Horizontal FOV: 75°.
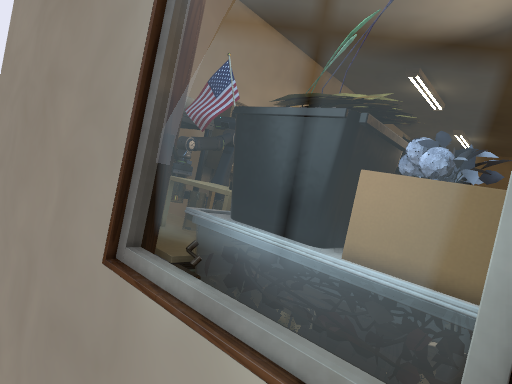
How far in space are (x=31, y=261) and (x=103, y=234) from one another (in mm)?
557

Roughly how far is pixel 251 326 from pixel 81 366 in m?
0.617

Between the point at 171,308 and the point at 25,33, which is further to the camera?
the point at 25,33

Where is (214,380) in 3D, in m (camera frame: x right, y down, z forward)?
(-0.073, 0.332, 0.588)

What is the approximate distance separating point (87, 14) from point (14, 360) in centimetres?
128.6

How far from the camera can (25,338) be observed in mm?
1196

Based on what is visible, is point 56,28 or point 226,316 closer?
point 226,316

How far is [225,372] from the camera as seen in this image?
574mm

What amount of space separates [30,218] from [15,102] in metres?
0.700

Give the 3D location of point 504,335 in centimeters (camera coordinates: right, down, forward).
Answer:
(26.7, 15.4, 35.9)

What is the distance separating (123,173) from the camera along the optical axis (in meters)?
0.881

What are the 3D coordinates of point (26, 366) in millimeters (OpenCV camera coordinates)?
(-798, 606, 1160)

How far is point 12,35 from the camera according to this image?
1.826m

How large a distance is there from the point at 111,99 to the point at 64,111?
0.354 meters

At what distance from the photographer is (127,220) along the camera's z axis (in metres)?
0.884

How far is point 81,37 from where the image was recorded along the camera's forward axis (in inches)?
46.13

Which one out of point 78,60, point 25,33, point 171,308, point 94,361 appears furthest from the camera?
point 25,33

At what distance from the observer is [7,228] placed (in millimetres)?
1486

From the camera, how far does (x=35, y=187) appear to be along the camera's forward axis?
130.7cm

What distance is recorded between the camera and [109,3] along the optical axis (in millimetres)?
1052

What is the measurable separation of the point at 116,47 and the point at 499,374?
3.642 ft

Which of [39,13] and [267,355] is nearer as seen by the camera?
[267,355]

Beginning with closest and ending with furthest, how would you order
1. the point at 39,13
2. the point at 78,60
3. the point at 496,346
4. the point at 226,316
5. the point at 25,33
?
the point at 496,346, the point at 226,316, the point at 78,60, the point at 39,13, the point at 25,33
